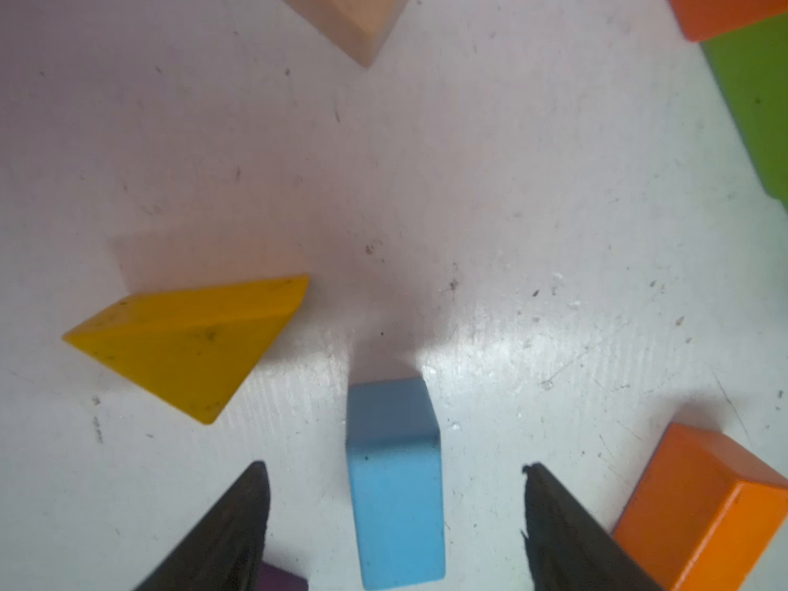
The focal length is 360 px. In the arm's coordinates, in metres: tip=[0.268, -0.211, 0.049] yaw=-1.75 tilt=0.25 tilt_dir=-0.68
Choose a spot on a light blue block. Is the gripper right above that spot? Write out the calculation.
Light blue block: pixel (395, 466)
Spot straight below the gripper: (387, 450)
Offset right in the image: about 0.002 m
Offset up in the image: about -0.005 m
Image right, in the arm's axes = (cos(yaw), sin(yaw)) = (cos(-1.75), sin(-1.75)) = (-0.178, -0.984)
Image up, in the arm's axes = (-sin(yaw), cos(yaw)) = (0.984, -0.178)
Move = offset right * image right + offset up * image up = 0.002 * (-0.178, -0.984) + (-0.005) * (0.984, -0.178) = (-0.005, -0.001) m
Target = tip + move = (0.268, -0.211) + (-0.005, -0.001) = (0.263, -0.212) m
Length of the move = sqrt((-0.005)^2 + (-0.001)^2) = 0.005 m
Lined up (within 0.02 m)? 0.005 < 0.02, so yes
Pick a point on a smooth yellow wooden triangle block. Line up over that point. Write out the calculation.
Smooth yellow wooden triangle block: pixel (187, 341)
Spot straight below the gripper: (387, 450)
Offset right in the image: about -0.051 m
Offset up in the image: about 0.035 m
Image right, in the arm's axes = (cos(yaw), sin(yaw)) = (cos(-1.75), sin(-1.75)) = (-0.178, -0.984)
Image up, in the arm's axes = (-sin(yaw), cos(yaw)) = (0.984, -0.178)
Move = offset right * image right + offset up * image up = -0.051 * (-0.178, -0.984) + 0.035 * (0.984, -0.178) = (0.044, 0.044) m
Target = tip + move = (0.268, -0.211) + (0.044, 0.044) = (0.312, -0.167) m
Length of the move = sqrt(0.044^2 + 0.044^2) = 0.062 m
Lined up before moving (within 0.02 m)? 0.062 >= 0.02, so no
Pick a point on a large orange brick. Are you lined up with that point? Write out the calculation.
Large orange brick: pixel (709, 506)
Spot straight below the gripper: (387, 450)
Offset right in the image: about 0.117 m
Offset up in the image: about -0.035 m
Image right, in the arm's axes = (cos(yaw), sin(yaw)) = (cos(-1.75), sin(-1.75)) = (-0.178, -0.984)
Image up, in the arm's axes = (-sin(yaw), cos(yaw)) = (0.984, -0.178)
Move = offset right * image right + offset up * image up = 0.117 * (-0.178, -0.984) + (-0.035) * (0.984, -0.178) = (-0.055, -0.109) m
Target = tip + move = (0.268, -0.211) + (-0.055, -0.109) = (0.213, -0.320) m
Length of the move = sqrt((-0.055)^2 + (-0.109)^2) = 0.122 m
Lined up (within 0.02 m)? 0.122 >= 0.02, so no
